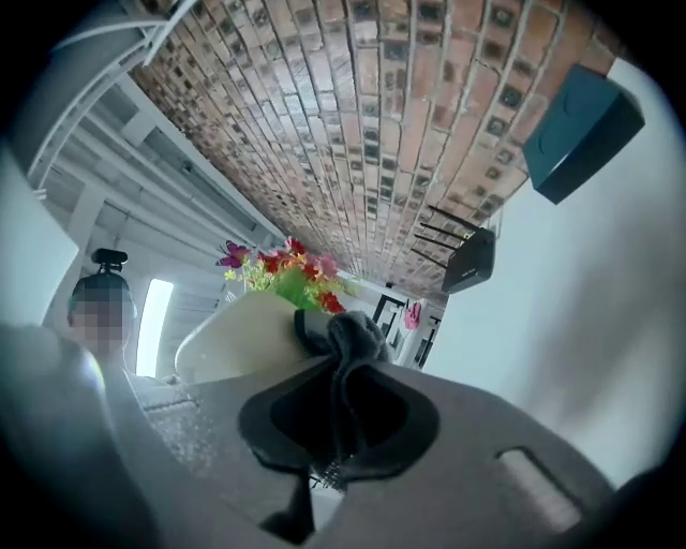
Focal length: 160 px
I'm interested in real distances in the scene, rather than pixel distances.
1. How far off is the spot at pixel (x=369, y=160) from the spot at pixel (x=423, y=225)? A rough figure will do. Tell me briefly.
31 centimetres or so.
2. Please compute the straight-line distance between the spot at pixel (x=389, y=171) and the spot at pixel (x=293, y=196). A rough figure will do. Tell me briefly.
Straight line: 66 centimetres.
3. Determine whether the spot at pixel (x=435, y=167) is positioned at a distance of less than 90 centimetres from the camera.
yes
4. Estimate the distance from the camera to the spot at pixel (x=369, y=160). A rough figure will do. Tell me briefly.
Looks like 47 centimetres.
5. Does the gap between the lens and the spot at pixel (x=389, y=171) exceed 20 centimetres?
yes
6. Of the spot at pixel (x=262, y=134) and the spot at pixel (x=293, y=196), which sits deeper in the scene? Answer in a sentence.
That's the spot at pixel (x=293, y=196).
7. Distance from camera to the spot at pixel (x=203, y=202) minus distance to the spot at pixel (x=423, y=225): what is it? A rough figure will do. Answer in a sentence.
The spot at pixel (x=203, y=202) sits 75 centimetres further back.
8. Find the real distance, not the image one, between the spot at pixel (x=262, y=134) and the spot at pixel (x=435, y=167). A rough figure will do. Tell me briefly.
Estimated: 66 centimetres.
